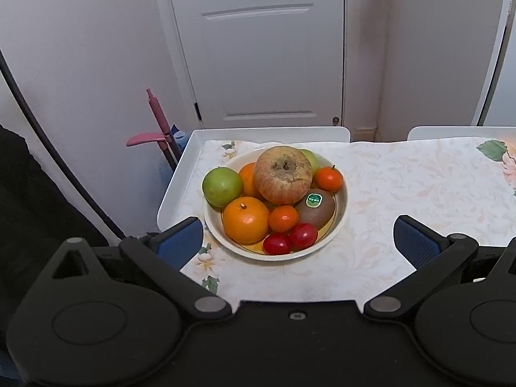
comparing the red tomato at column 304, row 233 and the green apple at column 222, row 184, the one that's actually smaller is the red tomato.
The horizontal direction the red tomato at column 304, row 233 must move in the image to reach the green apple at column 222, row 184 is left.
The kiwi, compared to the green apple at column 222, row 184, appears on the right side in the image.
